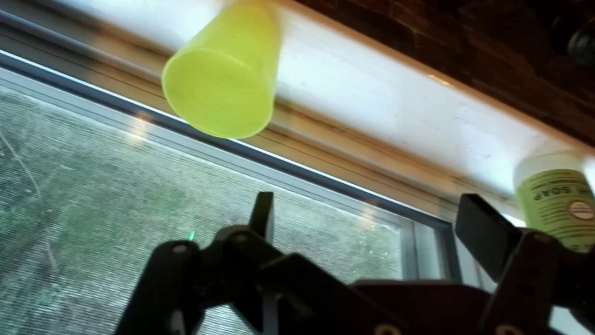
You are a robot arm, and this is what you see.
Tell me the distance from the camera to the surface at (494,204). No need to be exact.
About 39 cm.
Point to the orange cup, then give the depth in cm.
This photo doesn't show any orange cup.
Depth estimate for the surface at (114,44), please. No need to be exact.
About 31 cm.
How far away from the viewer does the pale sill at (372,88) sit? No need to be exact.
About 31 cm.
